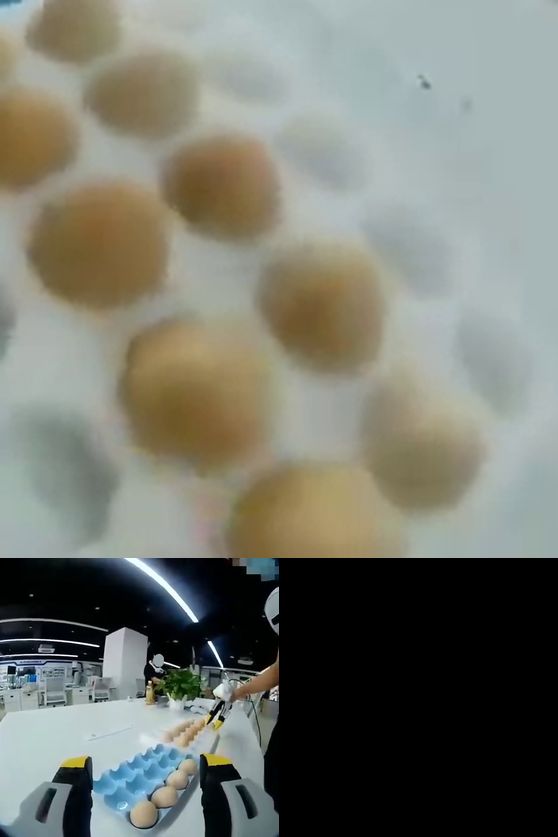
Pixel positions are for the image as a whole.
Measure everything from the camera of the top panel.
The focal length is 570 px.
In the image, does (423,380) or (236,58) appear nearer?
(423,380)

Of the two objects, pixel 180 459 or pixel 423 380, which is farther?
pixel 423 380

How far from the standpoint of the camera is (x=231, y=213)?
0.594 feet

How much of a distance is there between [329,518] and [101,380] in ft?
0.227

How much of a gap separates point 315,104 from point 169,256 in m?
0.123

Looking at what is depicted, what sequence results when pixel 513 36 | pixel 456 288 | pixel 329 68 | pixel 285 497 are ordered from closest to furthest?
pixel 285 497, pixel 456 288, pixel 329 68, pixel 513 36

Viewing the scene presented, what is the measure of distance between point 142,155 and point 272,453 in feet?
0.360

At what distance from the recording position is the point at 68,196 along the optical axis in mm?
161

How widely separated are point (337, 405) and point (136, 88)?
0.426 ft

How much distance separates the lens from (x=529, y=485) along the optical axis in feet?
0.649

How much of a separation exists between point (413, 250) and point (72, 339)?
0.447 ft

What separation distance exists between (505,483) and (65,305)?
0.539ft

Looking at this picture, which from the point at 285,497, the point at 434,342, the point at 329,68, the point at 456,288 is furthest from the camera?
the point at 329,68

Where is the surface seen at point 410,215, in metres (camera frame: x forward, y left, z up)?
(0.234, -0.056, 0.027)

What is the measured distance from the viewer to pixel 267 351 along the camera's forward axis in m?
0.165

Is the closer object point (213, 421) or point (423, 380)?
point (213, 421)

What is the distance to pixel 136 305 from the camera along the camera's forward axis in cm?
15.8

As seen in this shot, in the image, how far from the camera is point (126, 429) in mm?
139

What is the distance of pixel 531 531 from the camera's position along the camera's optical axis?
19.0 cm

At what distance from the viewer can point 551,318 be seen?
0.281 metres

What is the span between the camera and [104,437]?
5.38 inches

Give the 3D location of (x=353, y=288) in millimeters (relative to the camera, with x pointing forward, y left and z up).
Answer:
(170, -22, -3)

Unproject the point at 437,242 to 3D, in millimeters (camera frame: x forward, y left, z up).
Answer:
(232, -67, 16)
